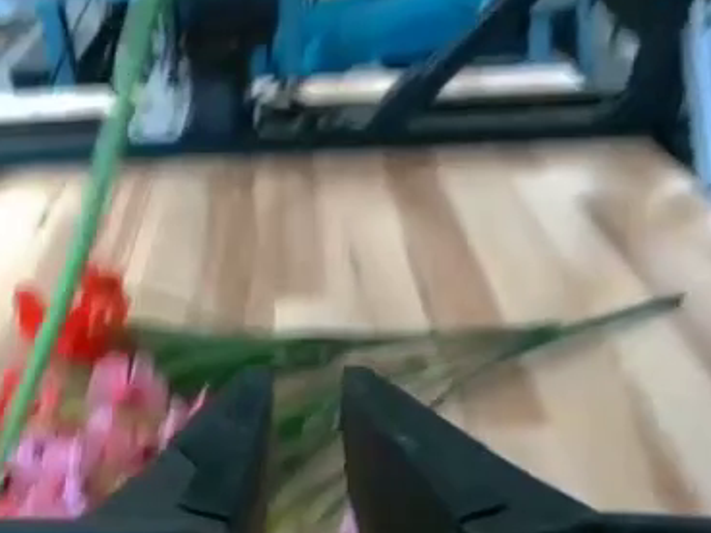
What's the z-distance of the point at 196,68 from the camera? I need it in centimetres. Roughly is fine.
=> Around 51 centimetres.
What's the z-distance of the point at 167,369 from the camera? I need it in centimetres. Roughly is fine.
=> Around 30 centimetres.
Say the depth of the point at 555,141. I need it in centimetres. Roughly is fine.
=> Around 57 centimetres.
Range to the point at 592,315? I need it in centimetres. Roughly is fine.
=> Around 38 centimetres.
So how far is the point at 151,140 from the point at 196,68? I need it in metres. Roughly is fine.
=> Around 0.07 metres.
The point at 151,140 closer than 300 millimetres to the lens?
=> No.
